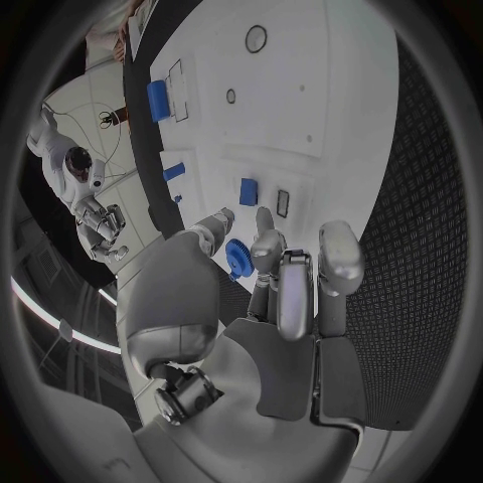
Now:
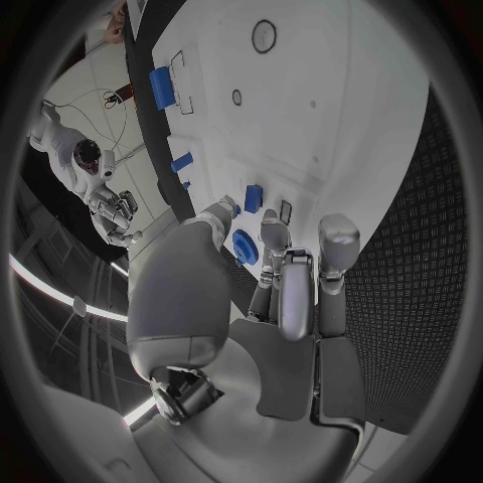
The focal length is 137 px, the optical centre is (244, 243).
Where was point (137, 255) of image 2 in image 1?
[126, 283]
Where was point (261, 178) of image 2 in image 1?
[256, 173]
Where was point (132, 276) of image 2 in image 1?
[120, 305]
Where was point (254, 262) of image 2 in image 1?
[249, 273]
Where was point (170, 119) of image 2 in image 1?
[163, 132]
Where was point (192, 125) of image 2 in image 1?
[186, 135]
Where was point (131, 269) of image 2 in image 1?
[119, 298]
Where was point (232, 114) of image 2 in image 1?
[227, 113]
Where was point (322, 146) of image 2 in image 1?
[314, 124]
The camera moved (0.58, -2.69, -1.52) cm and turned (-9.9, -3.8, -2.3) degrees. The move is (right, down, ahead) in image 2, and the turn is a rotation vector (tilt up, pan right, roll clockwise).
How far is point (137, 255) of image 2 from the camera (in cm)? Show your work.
Same point in image 1: (126, 283)
Lens distortion: too large to triangulate
Depth by eye ~ 192.8 cm
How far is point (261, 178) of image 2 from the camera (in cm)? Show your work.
Same point in image 1: (256, 173)
Lens distortion: too large to triangulate
Depth by eye ~ 14.1 cm
